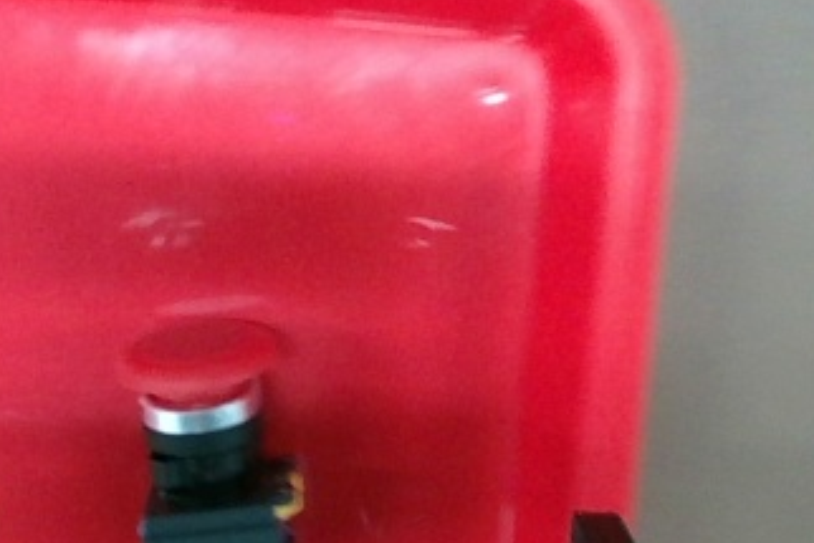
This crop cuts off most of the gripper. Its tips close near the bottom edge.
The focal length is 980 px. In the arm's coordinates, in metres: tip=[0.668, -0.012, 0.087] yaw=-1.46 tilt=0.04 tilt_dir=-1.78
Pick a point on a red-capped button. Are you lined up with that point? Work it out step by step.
Red-capped button: pixel (211, 521)
Spot straight below the gripper: (292, 366)
Offset right in the image ~ -0.019 m
Offset up in the image ~ -0.026 m
Image right, in the arm's axes = (cos(yaw), sin(yaw)) = (cos(-1.46), sin(-1.46)) = (0.111, -0.994)
Image up, in the arm's axes = (-sin(yaw), cos(yaw)) = (0.994, 0.111)
Move = offset right * image right + offset up * image up = -0.019 * (0.111, -0.994) + (-0.026) * (0.994, 0.111) = (-0.028, 0.016) m
Goal = tip + move = (0.668, -0.012) + (-0.028, 0.016) = (0.640, 0.004) m
Length of the move = sqrt((-0.028)**2 + 0.016**2) = 0.032 m
Lined up (within 0.02 m)? 0.032 >= 0.02, so no
